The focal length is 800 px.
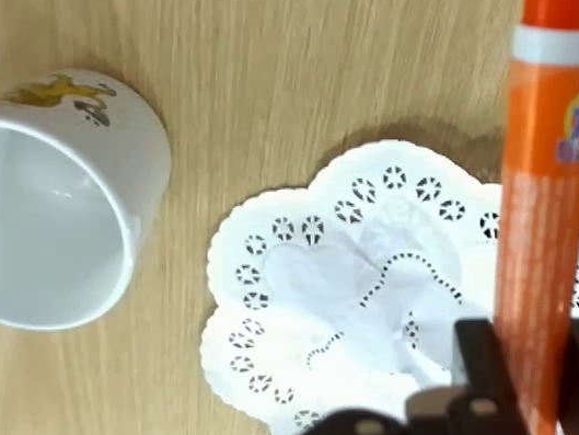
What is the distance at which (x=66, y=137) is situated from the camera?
309mm

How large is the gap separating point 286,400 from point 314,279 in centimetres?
8.5

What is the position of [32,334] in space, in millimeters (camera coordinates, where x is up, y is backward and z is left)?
(-67, -471, 145)

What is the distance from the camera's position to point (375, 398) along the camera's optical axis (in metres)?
0.444

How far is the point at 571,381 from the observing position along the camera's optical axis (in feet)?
0.508

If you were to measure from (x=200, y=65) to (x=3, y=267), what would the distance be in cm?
12.5

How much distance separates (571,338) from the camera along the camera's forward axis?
0.156 meters

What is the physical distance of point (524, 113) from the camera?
145mm

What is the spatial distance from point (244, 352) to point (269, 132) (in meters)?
0.132

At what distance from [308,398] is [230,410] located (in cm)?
5.3

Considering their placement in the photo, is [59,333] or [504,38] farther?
[59,333]

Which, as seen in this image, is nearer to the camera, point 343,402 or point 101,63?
point 101,63

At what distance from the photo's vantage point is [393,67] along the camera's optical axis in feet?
1.188

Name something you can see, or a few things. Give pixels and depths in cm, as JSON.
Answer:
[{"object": "orange marker", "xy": [555, 145], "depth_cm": 14.4}, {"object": "mug", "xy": [27, 204], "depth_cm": 40.3}]

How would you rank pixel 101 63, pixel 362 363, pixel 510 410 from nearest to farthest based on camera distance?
pixel 510 410
pixel 101 63
pixel 362 363

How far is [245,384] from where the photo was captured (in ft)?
1.517

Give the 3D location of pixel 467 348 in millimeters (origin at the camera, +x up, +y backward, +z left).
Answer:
(-25, -148, -34)

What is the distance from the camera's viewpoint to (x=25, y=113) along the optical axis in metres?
0.318
